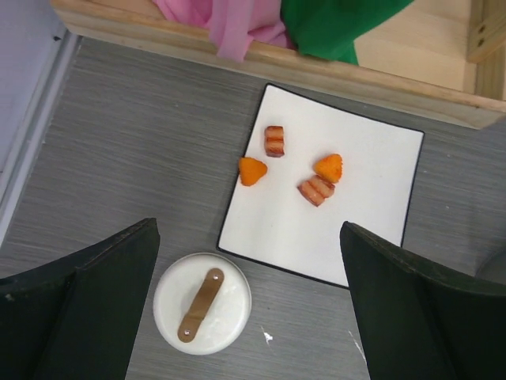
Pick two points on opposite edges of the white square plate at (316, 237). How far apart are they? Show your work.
Physical size ≈ 21.1 cm
Opposite edges: (300, 273), (349, 112)
Apparent size = √((349 - 300)² + (273 - 112)²) = 168 px
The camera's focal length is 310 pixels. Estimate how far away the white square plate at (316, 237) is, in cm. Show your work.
Distance from the camera = focal length · physical size / apparent size = 310 · 21.1 / 168 = 38.9 cm
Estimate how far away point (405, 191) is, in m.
0.383
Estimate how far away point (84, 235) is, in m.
0.358
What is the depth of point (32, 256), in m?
0.350
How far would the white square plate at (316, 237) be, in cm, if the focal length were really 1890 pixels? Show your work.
Distance from the camera = focal length · physical size / apparent size = 1890 · 21.1 / 168 = 237.4 cm
